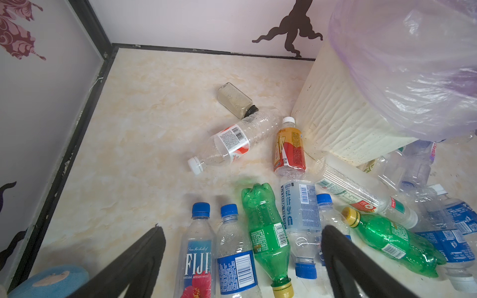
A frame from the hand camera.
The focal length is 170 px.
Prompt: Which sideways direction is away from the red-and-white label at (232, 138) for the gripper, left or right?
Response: Right

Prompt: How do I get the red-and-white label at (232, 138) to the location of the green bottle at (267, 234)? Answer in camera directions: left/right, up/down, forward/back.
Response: Right by 5.7 cm, down by 14.2 cm and back by 6.8 cm

